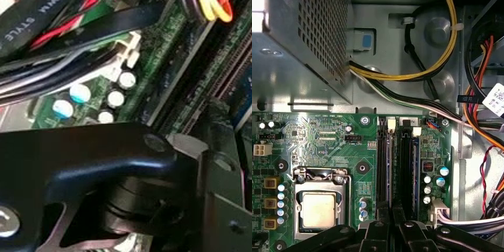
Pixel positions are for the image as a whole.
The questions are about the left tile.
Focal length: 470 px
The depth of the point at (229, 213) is 9.6 cm.
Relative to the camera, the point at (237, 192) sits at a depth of 11.3 cm.
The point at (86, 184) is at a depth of 9.9 cm.
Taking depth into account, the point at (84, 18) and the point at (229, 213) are 7.1 cm apart.
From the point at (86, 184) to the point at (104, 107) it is 8.1 cm.
